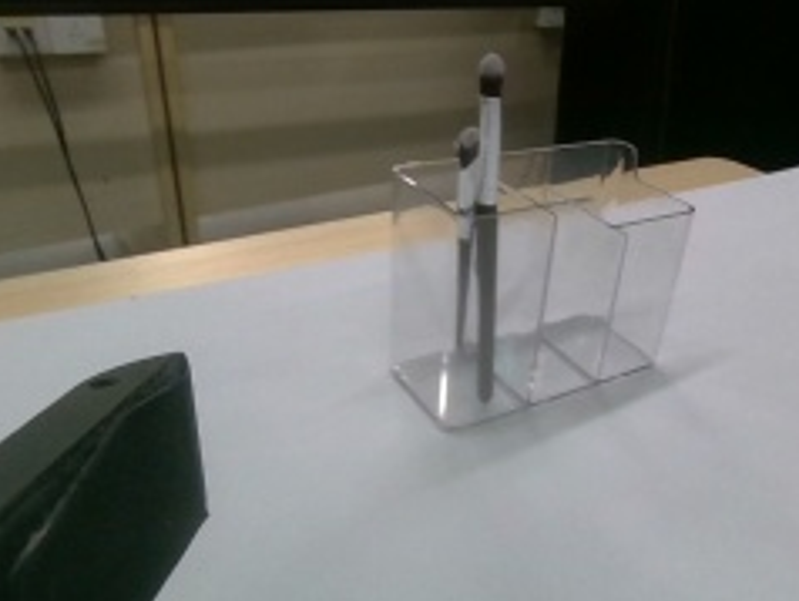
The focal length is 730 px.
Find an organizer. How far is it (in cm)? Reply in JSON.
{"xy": [562, 283], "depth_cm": 30.3}
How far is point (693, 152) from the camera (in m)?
1.525
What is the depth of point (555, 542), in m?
0.266
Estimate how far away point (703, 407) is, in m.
0.345
